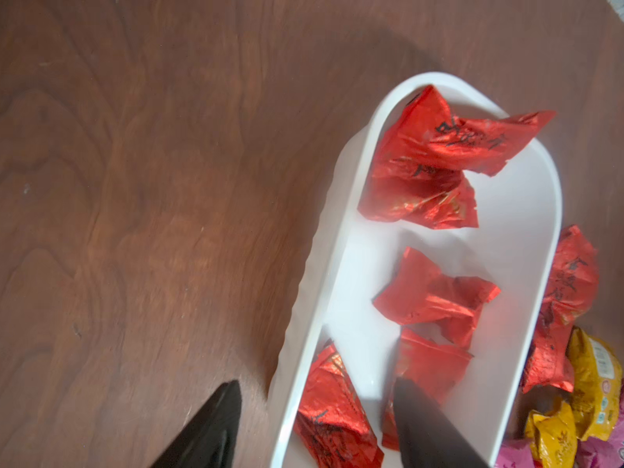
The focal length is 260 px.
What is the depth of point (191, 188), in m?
0.160
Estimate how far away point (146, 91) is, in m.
0.148
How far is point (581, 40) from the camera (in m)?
0.283
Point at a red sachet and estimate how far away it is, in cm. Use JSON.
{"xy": [331, 423], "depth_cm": 18.1}
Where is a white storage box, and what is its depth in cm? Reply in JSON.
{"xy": [505, 252], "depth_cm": 21.1}
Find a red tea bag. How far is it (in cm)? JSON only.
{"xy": [424, 296], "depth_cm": 19.9}
